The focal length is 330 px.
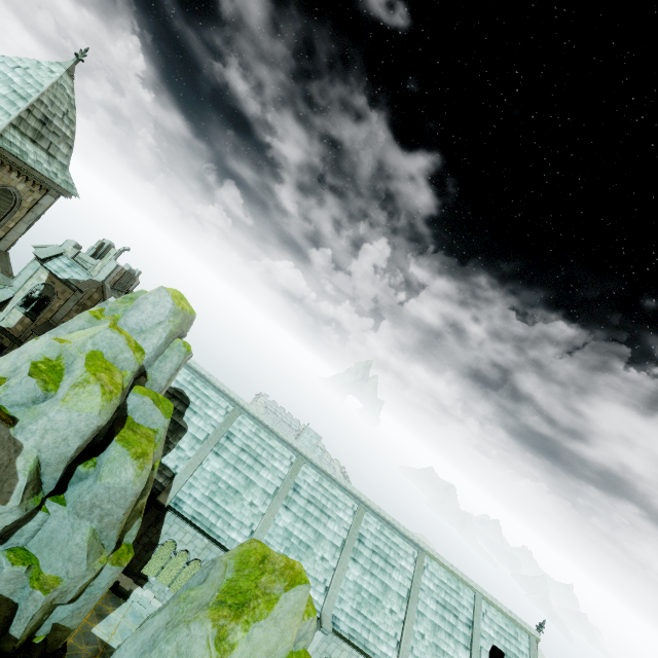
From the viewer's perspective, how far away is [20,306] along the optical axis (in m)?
27.1

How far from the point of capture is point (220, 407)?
2381cm

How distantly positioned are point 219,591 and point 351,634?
48.9 ft

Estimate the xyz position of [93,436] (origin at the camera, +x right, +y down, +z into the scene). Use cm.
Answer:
(-740, 337, 1031)

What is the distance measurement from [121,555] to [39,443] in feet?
18.7

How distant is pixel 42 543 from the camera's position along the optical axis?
10430 mm

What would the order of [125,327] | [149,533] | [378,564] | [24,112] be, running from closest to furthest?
[125,327]
[24,112]
[149,533]
[378,564]

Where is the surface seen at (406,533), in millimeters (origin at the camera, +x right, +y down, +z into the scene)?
(6035, 15866, 25578)

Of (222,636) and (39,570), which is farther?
(39,570)

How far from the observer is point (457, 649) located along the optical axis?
23.0 m

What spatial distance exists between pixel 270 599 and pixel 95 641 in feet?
33.1

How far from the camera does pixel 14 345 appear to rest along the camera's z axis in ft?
88.0

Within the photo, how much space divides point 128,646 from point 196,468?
10972mm

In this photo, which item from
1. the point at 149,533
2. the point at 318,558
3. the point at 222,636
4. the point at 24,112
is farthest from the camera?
the point at 318,558

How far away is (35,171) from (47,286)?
14296mm

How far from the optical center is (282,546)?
21.0 metres

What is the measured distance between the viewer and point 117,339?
1205 cm

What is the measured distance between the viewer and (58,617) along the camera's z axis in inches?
446

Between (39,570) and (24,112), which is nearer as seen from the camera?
(39,570)

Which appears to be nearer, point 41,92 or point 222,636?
point 222,636

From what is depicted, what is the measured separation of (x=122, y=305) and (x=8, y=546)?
9311 mm

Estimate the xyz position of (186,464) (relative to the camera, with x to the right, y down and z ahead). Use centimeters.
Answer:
(-892, 847, 2061)

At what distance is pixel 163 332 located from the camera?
570 inches
